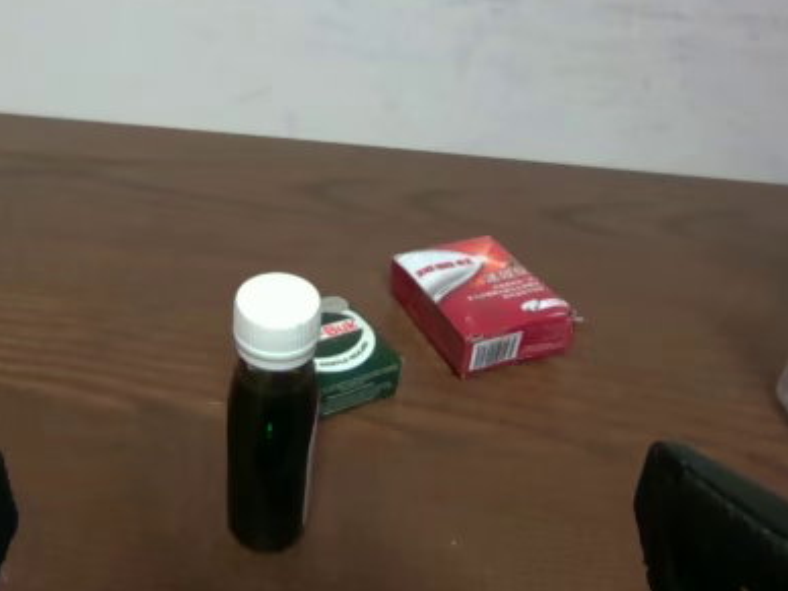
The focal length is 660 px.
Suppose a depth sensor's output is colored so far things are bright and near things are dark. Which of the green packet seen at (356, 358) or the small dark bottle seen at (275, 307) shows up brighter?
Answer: the green packet
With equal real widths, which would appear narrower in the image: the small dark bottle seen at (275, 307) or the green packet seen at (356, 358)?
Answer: the green packet
